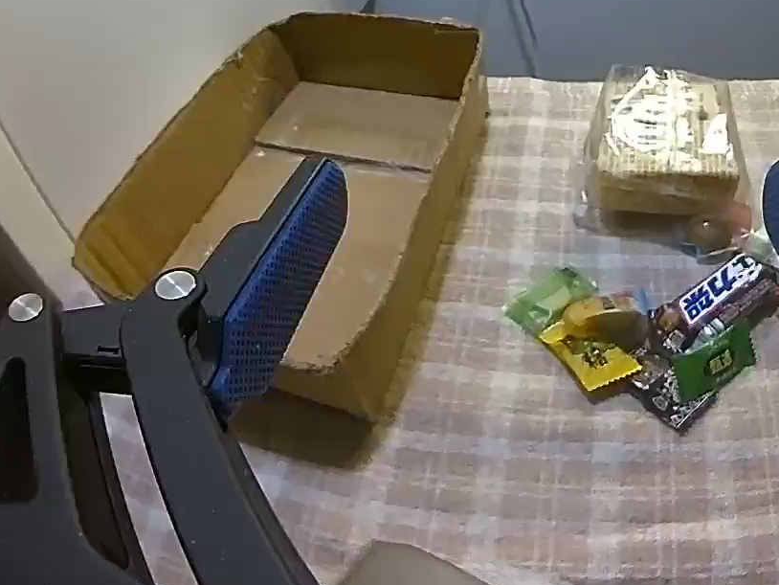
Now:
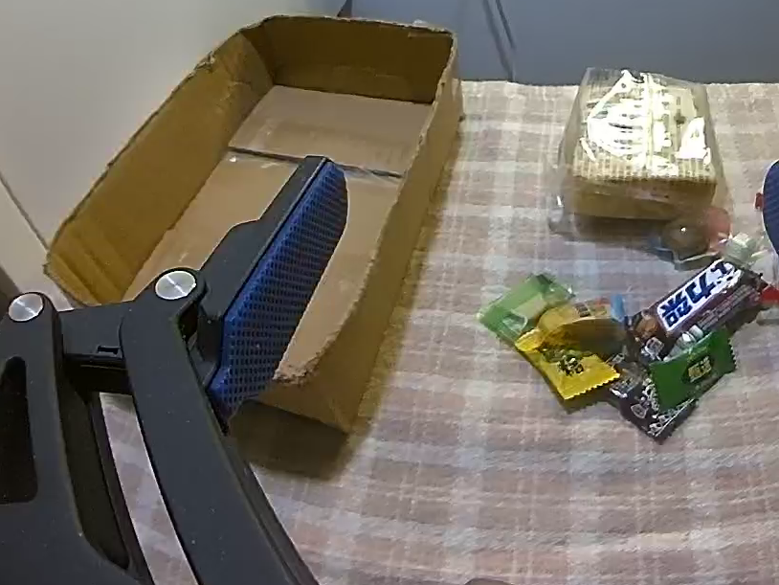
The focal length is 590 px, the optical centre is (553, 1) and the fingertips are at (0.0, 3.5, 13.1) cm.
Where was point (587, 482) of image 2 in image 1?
[608, 472]
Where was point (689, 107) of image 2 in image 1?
[712, 104]
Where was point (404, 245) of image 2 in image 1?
[431, 239]
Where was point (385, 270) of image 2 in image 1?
[413, 263]
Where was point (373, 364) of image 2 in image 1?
[399, 355]
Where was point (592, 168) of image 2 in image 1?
[617, 164]
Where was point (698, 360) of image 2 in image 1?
[719, 353]
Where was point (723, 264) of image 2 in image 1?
[744, 259]
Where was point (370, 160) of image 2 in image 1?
[397, 155]
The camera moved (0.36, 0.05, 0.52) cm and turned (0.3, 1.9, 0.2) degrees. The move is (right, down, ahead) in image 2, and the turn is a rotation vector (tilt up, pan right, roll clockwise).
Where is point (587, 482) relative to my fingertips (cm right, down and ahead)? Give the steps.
Match in image 1: (608, 472)
Lens distortion: too large to triangulate
Depth ≈ 18.5 cm
Right of the camera ≈ 1.4 cm
Down from the camera ≈ 20.0 cm
From the fingertips = (right, down, depth) - fingertips = (1.4, 20.0, 18.5) - (0.0, 3.5, 13.1) = (1.4, 16.5, 5.4) cm
If I closed now, would that point be between the fingertips? no
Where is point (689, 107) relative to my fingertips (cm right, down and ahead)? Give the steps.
Match in image 1: (712, 104)
Lens distortion: small
Without the rotation = (712, 104) rotated by (-0.3, -1.9, -0.2) degrees = (692, 106)
Disparity in x = 692 - 689 = 3 px, too small to triangulate
Depth ≈ 35.4 cm
Right of the camera ≈ 8.4 cm
Down from the camera ≈ 6.6 cm
From the fingertips = (right, down, depth) - fingertips = (8.4, 6.6, 35.4) - (0.0, 3.5, 13.1) = (8.4, 3.1, 22.3) cm
If I closed now, would that point be between the fingertips? no
